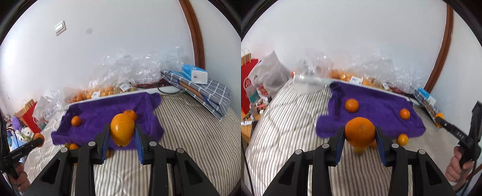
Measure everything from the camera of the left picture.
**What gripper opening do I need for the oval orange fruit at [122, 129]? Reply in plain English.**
I'd estimate 0.03 meters.

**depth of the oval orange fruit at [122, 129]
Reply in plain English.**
Close to 0.10 meters.

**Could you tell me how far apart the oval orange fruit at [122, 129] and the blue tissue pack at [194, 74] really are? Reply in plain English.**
About 0.37 meters.

